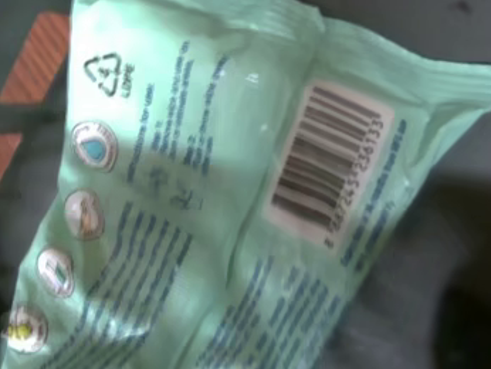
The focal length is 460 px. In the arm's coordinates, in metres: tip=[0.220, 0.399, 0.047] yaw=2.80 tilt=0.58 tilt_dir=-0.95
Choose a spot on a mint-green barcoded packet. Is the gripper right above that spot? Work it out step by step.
Mint-green barcoded packet: pixel (264, 127)
Where the gripper would land: (214, 309)
Offset right in the picture ≈ 0.011 m
Offset up in the picture ≈ 0.039 m
Picture right, in the arm's axes = (cos(yaw), sin(yaw)) = (cos(2.80), sin(2.80)) = (-0.942, 0.335)
Picture up, in the arm's axes = (-sin(yaw), cos(yaw)) = (-0.335, -0.942)
Move = offset right × picture right + offset up × picture up = 0.011 × (-0.942, 0.335) + 0.039 × (-0.335, -0.942) = (-0.023, -0.033) m
Target = tip + move = (0.220, 0.399) + (-0.023, -0.033) = (0.197, 0.366) m
Distance to move = √((-0.023)² + (-0.033)²) = 0.040 m
Lined up (within 0.02 m)? 0.040 ≥ 0.02, so no
